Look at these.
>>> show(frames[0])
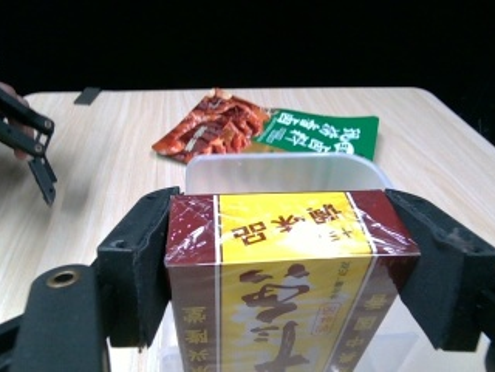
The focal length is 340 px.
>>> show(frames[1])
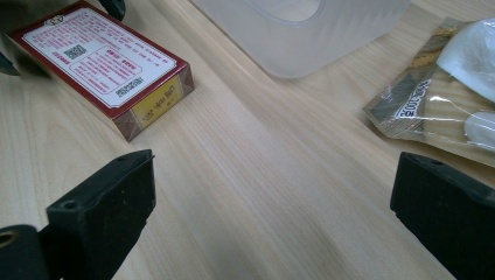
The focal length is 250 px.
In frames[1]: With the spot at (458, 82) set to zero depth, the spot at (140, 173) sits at -7.7 centimeters.
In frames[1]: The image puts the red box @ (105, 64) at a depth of 15.8 centimeters.
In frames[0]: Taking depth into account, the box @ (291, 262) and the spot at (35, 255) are 26.3 centimeters apart.
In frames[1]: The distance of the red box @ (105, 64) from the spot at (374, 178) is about 17.6 centimeters.
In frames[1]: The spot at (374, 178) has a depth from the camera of 14.5 centimeters.
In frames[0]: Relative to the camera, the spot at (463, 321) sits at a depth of 7.0 centimeters.
